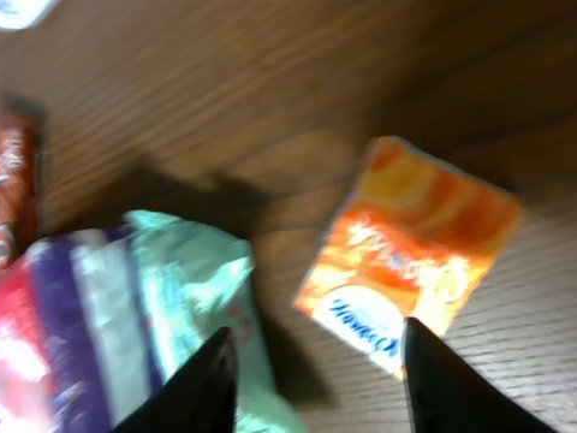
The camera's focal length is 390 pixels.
- Camera-to-point (459, 414) range, in centimeters?
- approx. 6.2 cm
- Point (1, 324) is how far from the camera, in centimeters?
- approx. 19.2 cm
- distance from camera to point (297, 136), in centimeters?
- approx. 17.3 cm
- What is the distance between point (459, 414) and point (293, 67), measured point to point, in centimeters?
- approx. 14.7 cm
- Estimate the true distance between point (1, 324) and point (33, 260). (Unit: centimeters)
- approx. 5.1 cm
